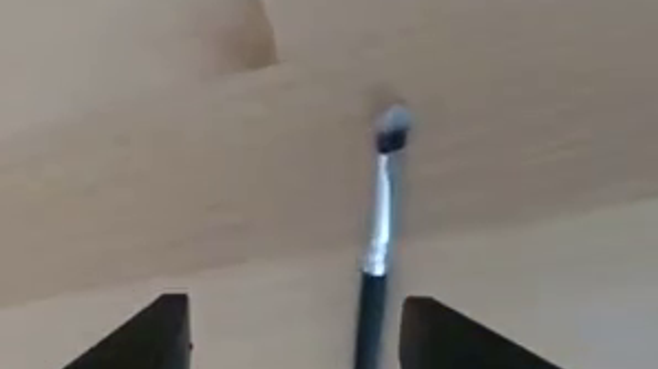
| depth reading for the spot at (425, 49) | 6.0 inches |
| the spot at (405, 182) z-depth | 6.5 inches |
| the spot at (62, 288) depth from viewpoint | 7.5 inches |
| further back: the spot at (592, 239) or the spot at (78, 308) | the spot at (78, 308) |
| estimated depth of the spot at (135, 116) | 6.5 inches |
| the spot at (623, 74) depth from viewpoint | 5.9 inches |
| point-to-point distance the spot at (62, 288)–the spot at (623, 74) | 5.7 inches |
